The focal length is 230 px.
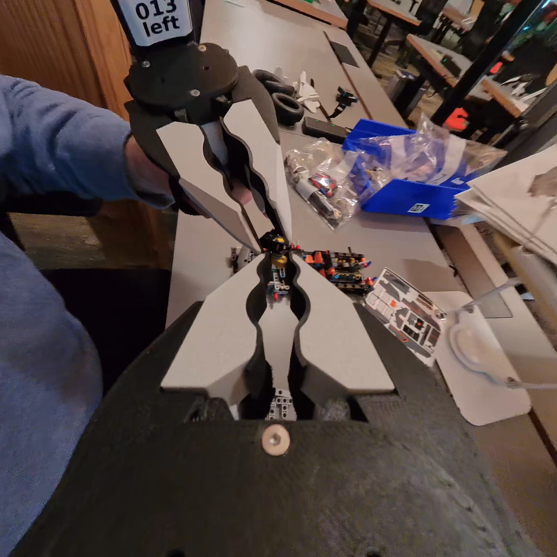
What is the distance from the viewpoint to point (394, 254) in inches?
19.81

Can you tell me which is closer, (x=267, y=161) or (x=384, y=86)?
(x=267, y=161)

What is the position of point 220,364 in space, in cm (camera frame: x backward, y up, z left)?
(-6.9, -2.6, 1.7)

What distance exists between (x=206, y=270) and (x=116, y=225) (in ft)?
1.78

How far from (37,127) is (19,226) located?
4.016ft

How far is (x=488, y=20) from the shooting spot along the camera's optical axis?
348.9cm

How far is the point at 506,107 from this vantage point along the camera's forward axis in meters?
1.48

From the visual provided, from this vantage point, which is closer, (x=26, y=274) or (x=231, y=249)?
(x=26, y=274)

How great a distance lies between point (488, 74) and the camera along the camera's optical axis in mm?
2757

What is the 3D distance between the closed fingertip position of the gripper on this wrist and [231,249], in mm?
235

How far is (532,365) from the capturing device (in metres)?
0.45

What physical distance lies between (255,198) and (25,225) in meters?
1.44

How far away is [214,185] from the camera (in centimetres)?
13.6

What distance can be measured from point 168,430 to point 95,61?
0.60 metres

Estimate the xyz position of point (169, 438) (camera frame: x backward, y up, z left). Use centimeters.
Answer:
(-4.9, -3.4, 2.3)

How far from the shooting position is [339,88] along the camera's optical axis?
82.1cm

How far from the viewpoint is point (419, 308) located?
443mm

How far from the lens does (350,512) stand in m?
0.04

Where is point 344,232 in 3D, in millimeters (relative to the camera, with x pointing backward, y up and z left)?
(-496, 98, -141)

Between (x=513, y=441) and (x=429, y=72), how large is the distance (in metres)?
2.94

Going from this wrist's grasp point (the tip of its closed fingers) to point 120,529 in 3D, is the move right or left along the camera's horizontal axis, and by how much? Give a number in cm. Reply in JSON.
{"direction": "left", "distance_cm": 2.6}

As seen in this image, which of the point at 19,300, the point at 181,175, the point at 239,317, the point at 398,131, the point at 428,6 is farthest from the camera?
the point at 428,6

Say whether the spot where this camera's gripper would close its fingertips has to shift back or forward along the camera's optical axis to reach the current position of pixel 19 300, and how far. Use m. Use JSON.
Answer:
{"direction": "forward", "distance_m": 0.068}

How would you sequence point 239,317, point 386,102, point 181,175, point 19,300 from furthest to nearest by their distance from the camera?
point 386,102 → point 19,300 → point 181,175 → point 239,317

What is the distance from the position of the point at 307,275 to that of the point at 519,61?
13.315 ft

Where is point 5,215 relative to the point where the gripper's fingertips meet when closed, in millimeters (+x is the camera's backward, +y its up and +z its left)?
(-233, 90, 451)
